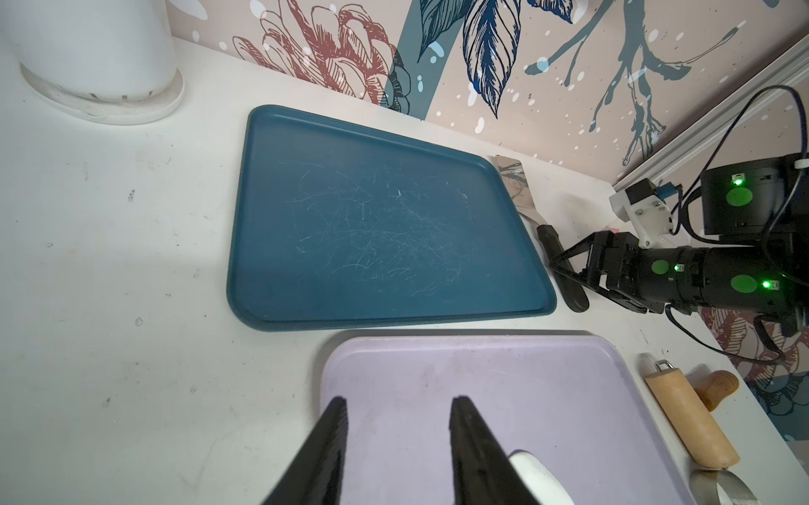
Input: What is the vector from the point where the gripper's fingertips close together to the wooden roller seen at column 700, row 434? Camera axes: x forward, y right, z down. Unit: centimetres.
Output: (23.0, 34.7, 15.1)
